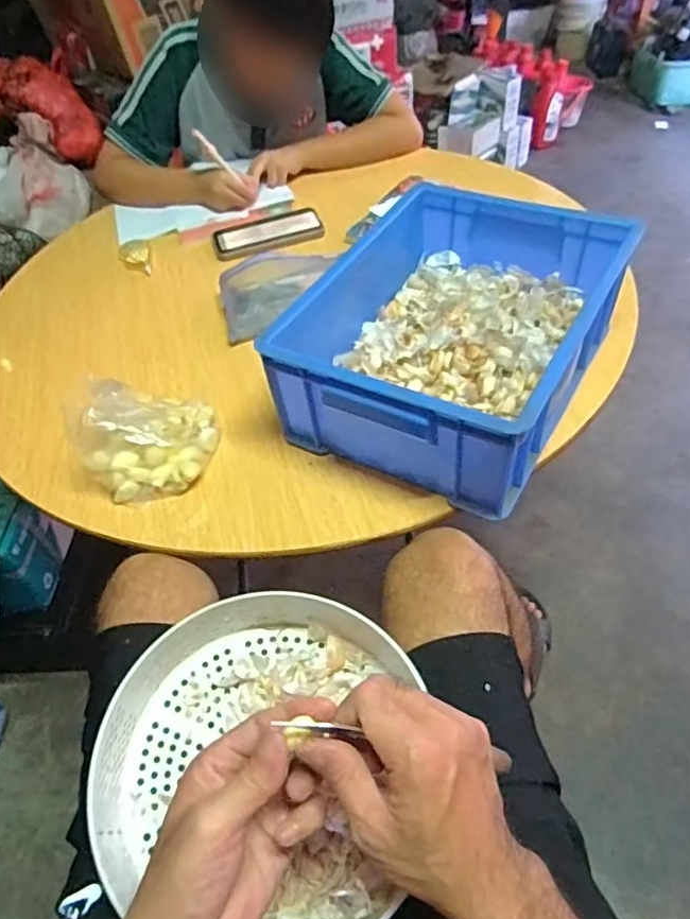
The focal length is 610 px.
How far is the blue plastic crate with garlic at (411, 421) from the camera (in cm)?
63.8
